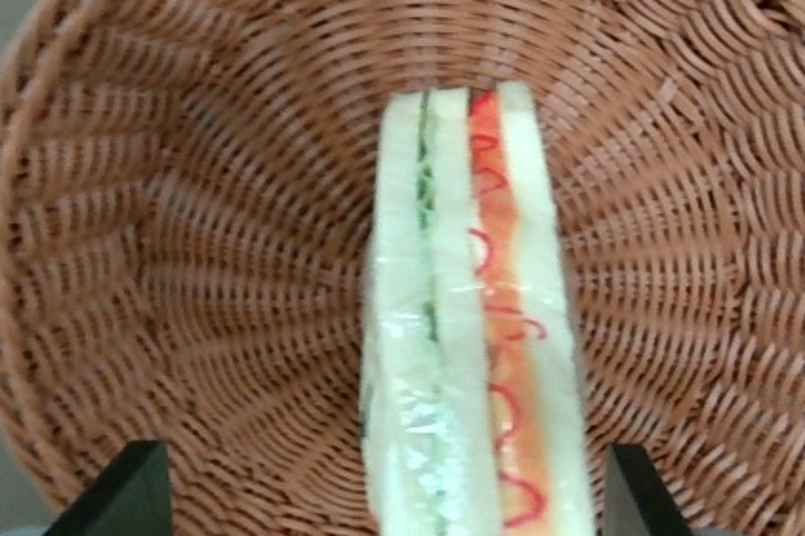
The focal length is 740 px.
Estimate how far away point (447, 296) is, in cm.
19.6
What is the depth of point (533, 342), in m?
0.190
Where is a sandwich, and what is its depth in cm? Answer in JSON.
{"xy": [470, 344], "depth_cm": 18.8}
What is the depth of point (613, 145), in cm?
25.7
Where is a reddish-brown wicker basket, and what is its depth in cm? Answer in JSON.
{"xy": [176, 132], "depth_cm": 26.0}
